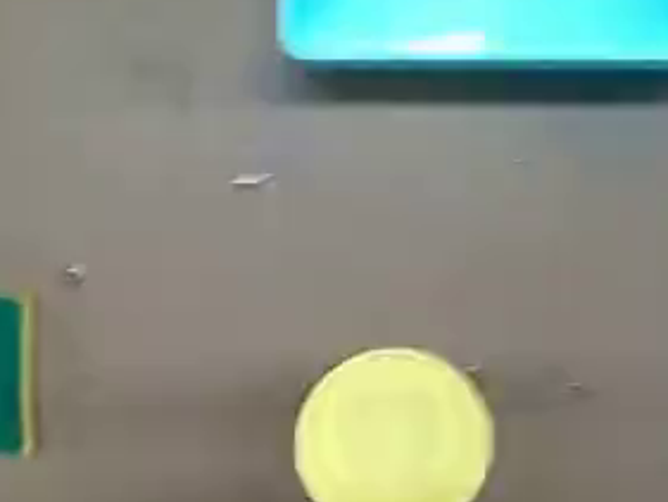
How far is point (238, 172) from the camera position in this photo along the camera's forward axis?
594 millimetres

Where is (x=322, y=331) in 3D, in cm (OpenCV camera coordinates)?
(-0.8, 5.3, 60.0)

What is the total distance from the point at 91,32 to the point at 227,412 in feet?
0.84

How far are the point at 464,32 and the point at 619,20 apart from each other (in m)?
0.10

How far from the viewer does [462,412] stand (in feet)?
1.87

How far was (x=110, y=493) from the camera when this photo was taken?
599 millimetres

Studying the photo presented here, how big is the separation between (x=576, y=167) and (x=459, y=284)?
10.4 cm

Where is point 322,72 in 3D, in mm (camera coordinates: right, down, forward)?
(-8, -110, 594)

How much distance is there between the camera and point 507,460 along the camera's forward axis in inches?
23.97

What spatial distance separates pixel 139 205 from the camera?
59.2 centimetres

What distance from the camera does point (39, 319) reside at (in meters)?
0.59

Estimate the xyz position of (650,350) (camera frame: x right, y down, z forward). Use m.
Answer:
(0.206, 0.066, 0.609)

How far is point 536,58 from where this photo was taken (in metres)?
0.52

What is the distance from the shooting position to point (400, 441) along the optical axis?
0.59 m

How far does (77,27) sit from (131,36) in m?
0.04

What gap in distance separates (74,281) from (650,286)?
373mm

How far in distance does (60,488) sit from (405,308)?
0.26 metres

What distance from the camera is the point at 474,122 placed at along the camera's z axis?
1.964 ft
